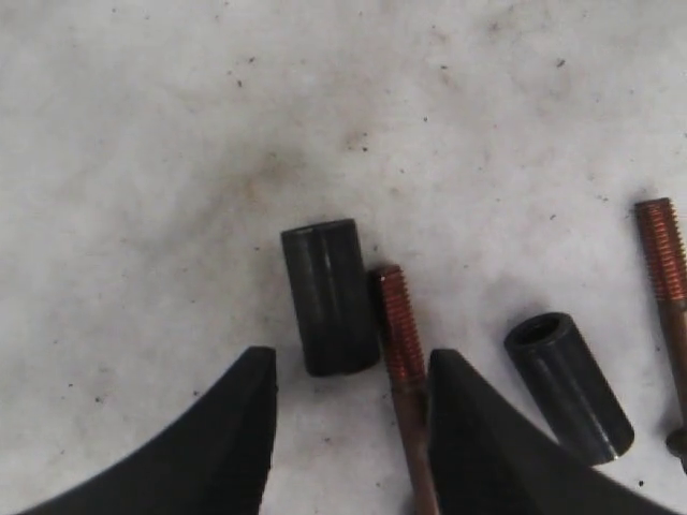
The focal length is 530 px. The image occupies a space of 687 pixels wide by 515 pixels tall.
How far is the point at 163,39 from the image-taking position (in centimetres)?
12.3

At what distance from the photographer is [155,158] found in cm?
12.3

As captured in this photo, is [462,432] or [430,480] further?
[430,480]

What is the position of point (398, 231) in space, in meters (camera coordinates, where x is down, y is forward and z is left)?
(-0.001, 0.133, -0.014)

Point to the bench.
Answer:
(162, 129)

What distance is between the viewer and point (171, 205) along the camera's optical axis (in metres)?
0.12

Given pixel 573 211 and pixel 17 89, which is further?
pixel 573 211

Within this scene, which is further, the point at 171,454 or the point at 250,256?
the point at 250,256

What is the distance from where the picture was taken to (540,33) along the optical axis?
0.455ft

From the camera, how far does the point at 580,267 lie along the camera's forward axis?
141mm

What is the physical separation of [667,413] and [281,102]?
0.434ft

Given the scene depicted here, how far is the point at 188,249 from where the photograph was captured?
0.12 metres

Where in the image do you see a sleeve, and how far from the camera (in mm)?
(331, 297), 115 mm

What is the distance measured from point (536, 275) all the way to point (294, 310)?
2.55 inches

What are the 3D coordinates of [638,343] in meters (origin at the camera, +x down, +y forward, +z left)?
(0.030, 0.145, -0.079)

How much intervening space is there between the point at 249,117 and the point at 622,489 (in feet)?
0.33

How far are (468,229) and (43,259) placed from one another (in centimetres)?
10.0

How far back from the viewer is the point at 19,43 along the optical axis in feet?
0.39

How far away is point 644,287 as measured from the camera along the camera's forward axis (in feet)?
0.47
